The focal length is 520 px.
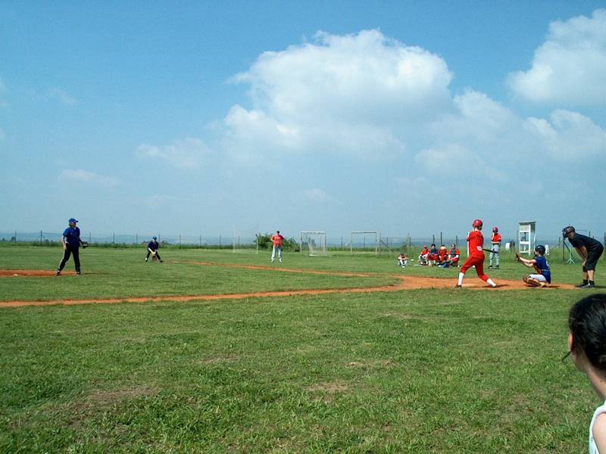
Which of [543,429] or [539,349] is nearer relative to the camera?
[543,429]

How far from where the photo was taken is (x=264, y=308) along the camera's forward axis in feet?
33.5

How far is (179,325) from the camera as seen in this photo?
818 centimetres

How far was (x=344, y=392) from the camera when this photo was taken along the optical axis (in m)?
4.79

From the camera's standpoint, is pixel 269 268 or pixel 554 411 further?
pixel 269 268

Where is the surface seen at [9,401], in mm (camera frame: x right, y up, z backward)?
(-2465, -1466, -4348)

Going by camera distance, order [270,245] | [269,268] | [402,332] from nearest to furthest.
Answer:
[402,332] < [269,268] < [270,245]

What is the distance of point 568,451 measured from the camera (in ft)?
11.8

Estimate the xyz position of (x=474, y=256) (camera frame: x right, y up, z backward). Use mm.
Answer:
(4705, -820, -14195)

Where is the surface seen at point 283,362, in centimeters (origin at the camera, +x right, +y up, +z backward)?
(-22, -152, -579)

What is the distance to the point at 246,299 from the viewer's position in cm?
1184

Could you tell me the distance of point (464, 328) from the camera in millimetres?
8000

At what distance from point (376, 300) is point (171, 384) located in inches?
284

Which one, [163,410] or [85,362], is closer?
[163,410]

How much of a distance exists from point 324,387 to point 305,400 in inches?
19.0

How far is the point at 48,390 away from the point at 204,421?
1.66 meters

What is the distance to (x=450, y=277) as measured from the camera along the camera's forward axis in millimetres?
19656

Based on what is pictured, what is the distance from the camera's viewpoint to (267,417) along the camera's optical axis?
410cm

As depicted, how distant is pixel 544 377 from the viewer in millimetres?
5289

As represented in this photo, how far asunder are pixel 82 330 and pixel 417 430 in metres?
5.63

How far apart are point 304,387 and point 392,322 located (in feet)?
12.8

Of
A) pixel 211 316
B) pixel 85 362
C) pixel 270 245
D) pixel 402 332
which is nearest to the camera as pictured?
pixel 85 362

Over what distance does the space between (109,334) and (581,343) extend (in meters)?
6.71
